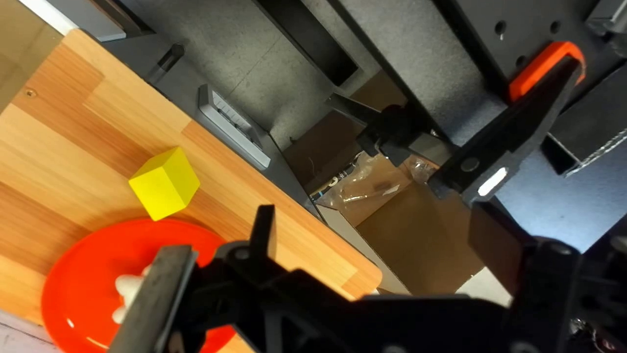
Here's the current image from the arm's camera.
The yellow block is approximately 5.2 centimeters in width.
The picture puts the plate at a depth of 32.7 centimeters.
The yellow block lies at roughly 28.6 centimeters from the camera.
